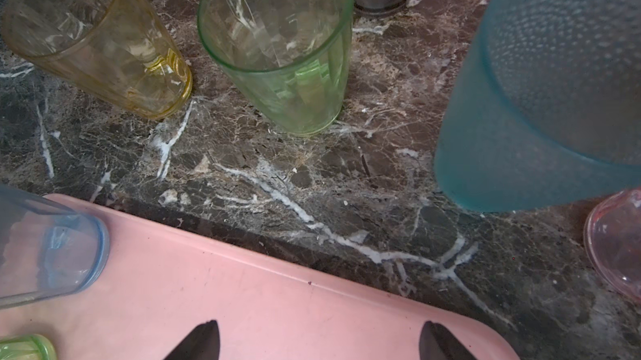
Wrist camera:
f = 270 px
In which horizontal direction in the image should the gripper be moved to line up with the frosted blue tumbler seen at column 16, row 249?
left
For moving the frosted blue tumbler seen at column 16, row 249 to the salmon-pink tray seen at column 319, row 337, state the direction in the image: up or down.
down
In the picture, is the frosted blue tumbler seen at column 16, row 249 further left or further right than the salmon-pink tray seen at column 319, row 337?
left
